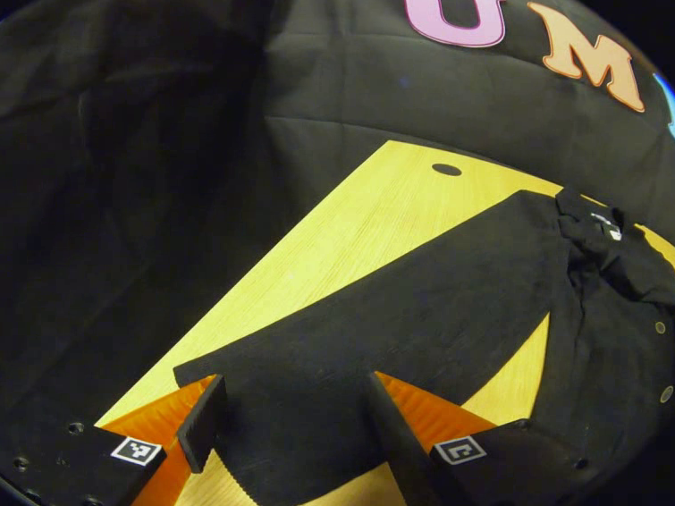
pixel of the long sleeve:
column 370, row 328
